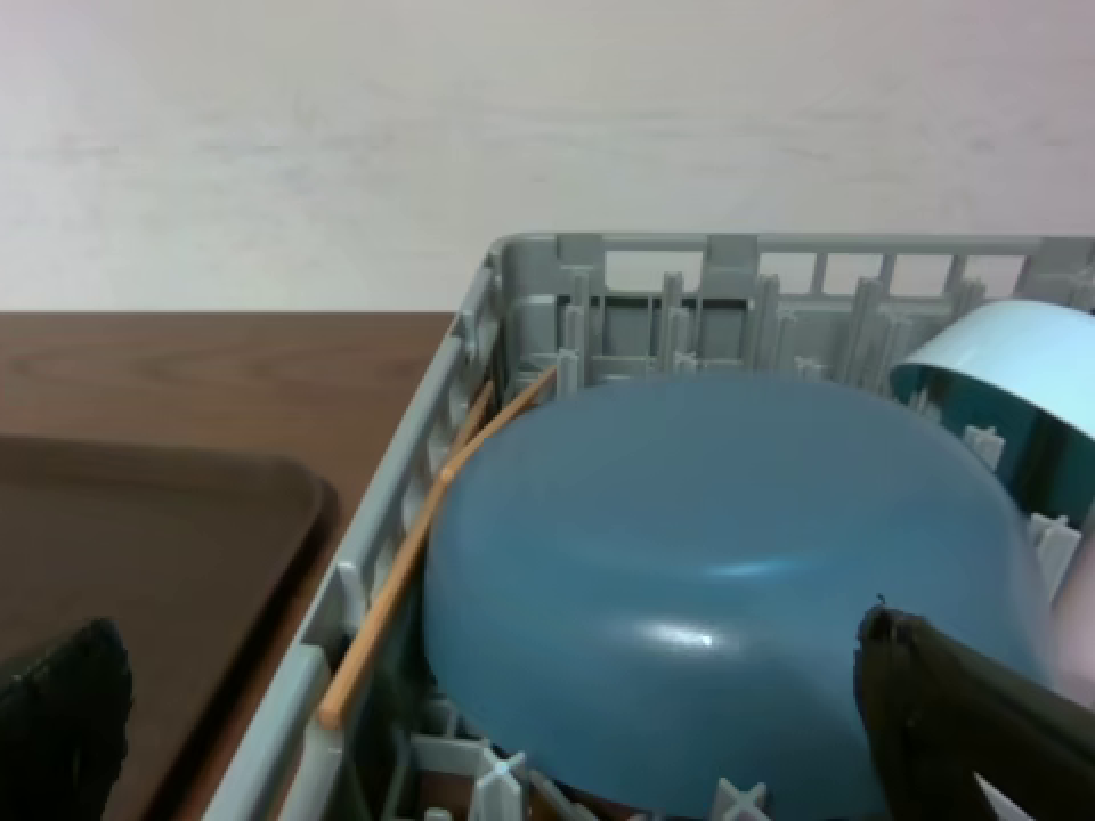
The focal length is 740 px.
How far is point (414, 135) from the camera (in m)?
0.551
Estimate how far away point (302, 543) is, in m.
0.371
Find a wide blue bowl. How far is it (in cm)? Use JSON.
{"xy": [683, 523], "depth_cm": 20.9}
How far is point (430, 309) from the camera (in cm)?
61.9
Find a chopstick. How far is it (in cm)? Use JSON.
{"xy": [359, 657], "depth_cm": 20.3}
